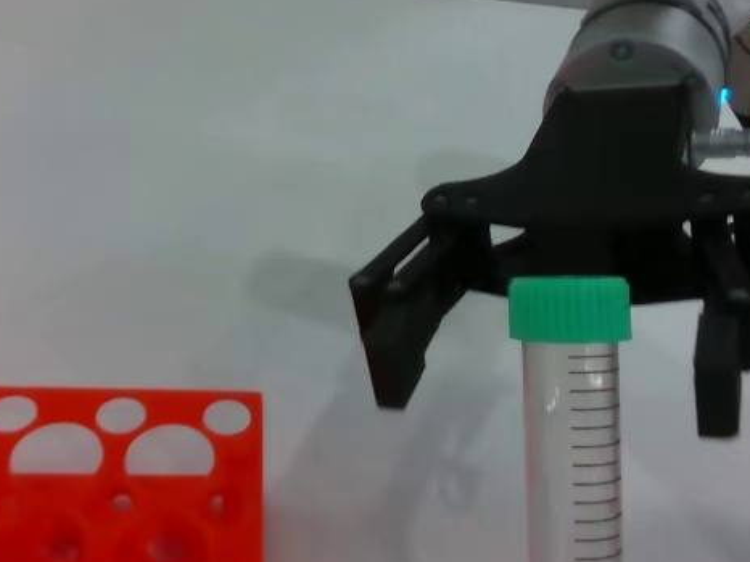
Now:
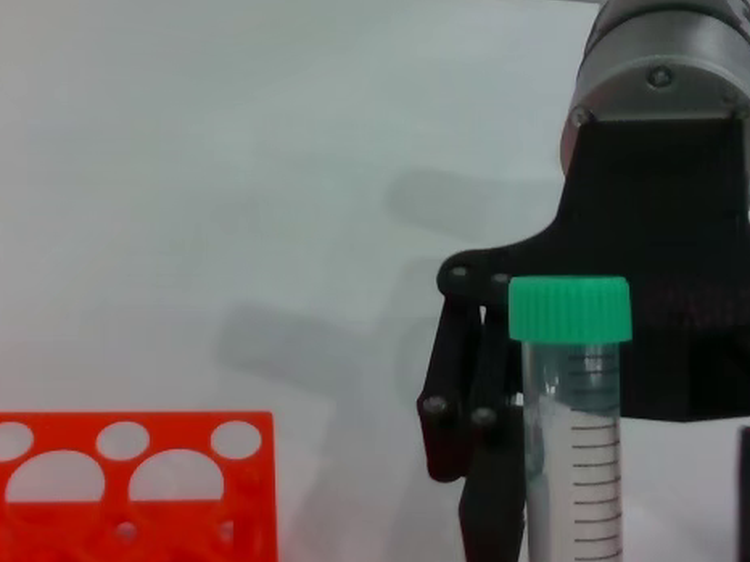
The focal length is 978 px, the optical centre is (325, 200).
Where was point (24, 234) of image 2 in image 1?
[34, 219]
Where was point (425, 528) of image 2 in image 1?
[413, 502]
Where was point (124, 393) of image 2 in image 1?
[128, 371]
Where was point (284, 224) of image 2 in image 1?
[284, 215]
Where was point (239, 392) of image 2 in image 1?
[237, 371]
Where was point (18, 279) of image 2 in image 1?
[27, 262]
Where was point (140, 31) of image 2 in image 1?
[148, 28]
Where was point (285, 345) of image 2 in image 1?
[283, 329]
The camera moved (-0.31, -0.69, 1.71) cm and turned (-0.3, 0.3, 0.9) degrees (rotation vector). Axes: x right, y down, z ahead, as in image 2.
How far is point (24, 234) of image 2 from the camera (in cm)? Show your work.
Same point in image 1: (34, 219)
Lens distortion: small
With the camera's turn undone = (34, 219) rotated by (0.3, -0.3, -0.9) degrees = (29, 219)
Disparity in y = 219 - 234 = -15 px
Pixels from centre = 219 - 200 = 19 px
Depth = (focal length * move down - pixels from centre * move ahead) / disparity = (978 * (-0.69) - 19 * 1.71) / (-15) = (-674.82 - 32.49) / (-15) = -707.31 / (-15) = 47.2 cm
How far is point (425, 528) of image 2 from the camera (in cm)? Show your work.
Same point in image 1: (413, 502)
Lens distortion: small
With the camera's turn undone = (413, 502) rotated by (0.3, -0.3, -0.9) degrees = (412, 495)
Disparity in y = 495 - 528 = -33 px
Pixels from centre = 495 - 200 = 295 px
Depth = (focal length * move down - pixels from centre * move ahead) / disparity = (978 * (-0.69) - 295 * 1.71) / (-33) = (-674.82 - 504.45) / (-33) = -1179.27 / (-33) = 35.7 cm
